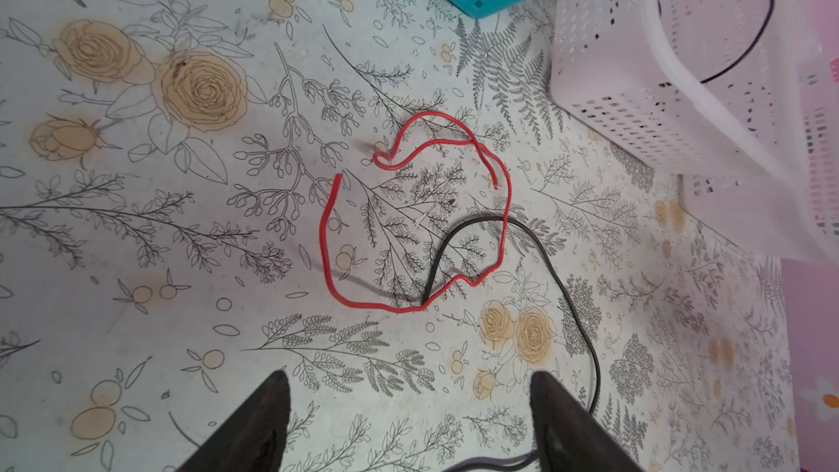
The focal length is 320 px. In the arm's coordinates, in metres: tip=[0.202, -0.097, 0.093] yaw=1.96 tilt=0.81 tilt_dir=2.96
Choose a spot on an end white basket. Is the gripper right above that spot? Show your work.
End white basket: at (748, 134)
Spot straight below the gripper: (323, 337)
Offset right in the image ≈ 0.269 m
Offset up in the image ≈ 0.120 m
Image right, in the arm's axes = (cos(yaw), sin(yaw)) = (cos(1.96), sin(1.96)) = (-0.379, 0.925)
Image up, in the arm's axes = (-sin(yaw), cos(yaw)) = (-0.925, -0.379)
Move = offset right × image right + offset up × image up = 0.269 × (-0.379, 0.925) + 0.120 × (-0.925, -0.379) = (-0.213, 0.203) m
Goal = tip + move = (0.202, -0.097) + (-0.213, 0.203) = (-0.011, 0.106) m
Distance to move = √((-0.213)² + 0.203²) = 0.294 m
Lined up (within 0.02 m)? 0.294 ≥ 0.02, so no
